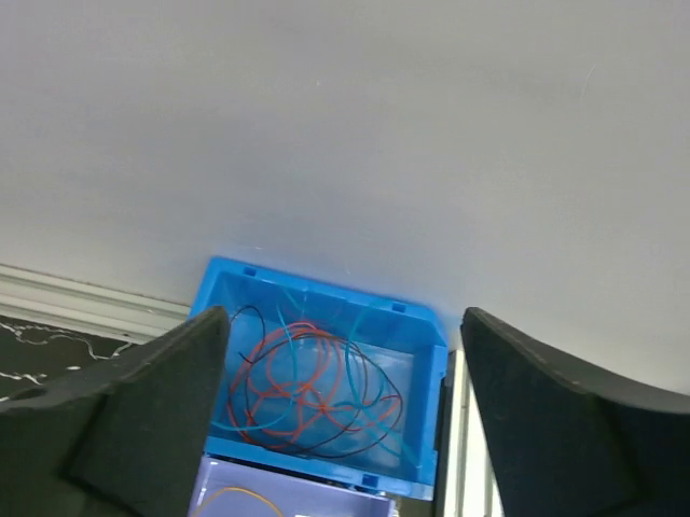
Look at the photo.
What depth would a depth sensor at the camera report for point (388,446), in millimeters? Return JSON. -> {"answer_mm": 426}
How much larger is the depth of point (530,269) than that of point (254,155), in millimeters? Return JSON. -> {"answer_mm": 69}
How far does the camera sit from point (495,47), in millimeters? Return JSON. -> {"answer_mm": 180}
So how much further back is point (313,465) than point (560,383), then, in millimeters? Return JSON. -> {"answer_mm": 231}
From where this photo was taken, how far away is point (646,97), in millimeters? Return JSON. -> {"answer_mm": 190}
